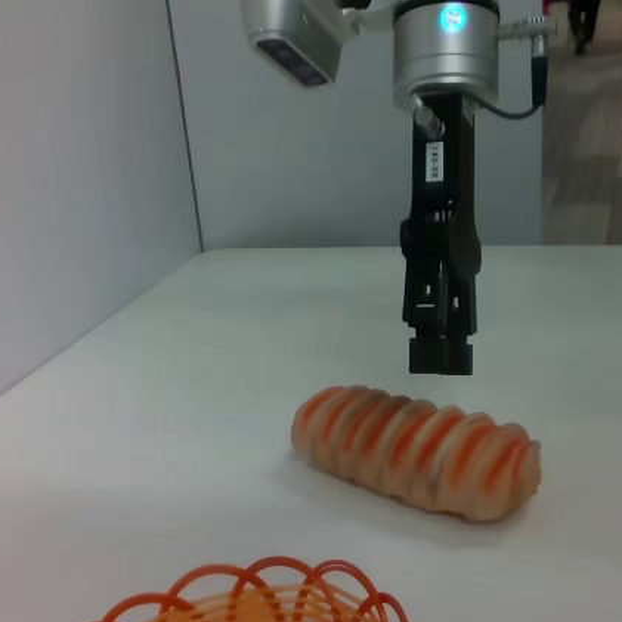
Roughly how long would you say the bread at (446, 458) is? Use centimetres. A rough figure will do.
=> 14cm
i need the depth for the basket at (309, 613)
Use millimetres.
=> 355mm
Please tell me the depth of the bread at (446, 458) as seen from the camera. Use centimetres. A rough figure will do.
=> 44cm
